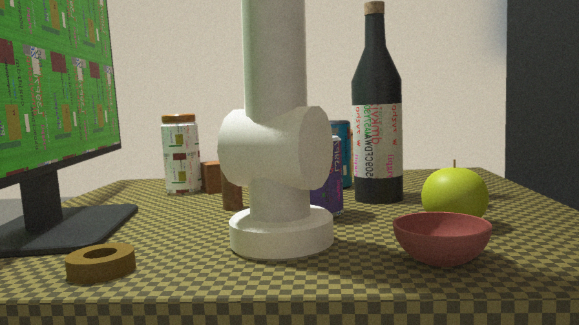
[INFO] depth reading for the spot at (x=436, y=177): 21 inches.
[INFO] depth reading for the bottle near (x=377, y=117): 26 inches.
[INFO] depth reading for the jar near (x=181, y=154): 32 inches.
[INFO] depth reading for the spot at (x=426, y=259): 16 inches.
[INFO] depth reading for the bowl near (x=441, y=246): 16 inches.
[INFO] depth reading for the spot at (x=316, y=219): 19 inches.
